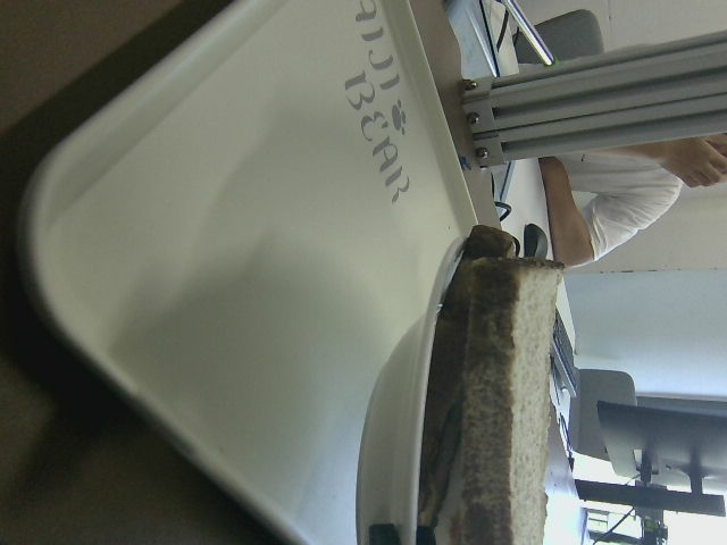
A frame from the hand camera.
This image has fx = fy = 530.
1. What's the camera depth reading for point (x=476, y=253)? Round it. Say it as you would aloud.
Eighteen centimetres.
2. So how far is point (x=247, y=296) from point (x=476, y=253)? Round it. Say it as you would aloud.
Eight centimetres.
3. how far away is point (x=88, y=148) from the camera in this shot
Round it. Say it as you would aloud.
Fourteen centimetres.
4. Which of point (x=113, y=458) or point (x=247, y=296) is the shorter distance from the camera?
Point (x=113, y=458).
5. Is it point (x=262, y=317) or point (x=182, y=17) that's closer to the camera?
Point (x=182, y=17).
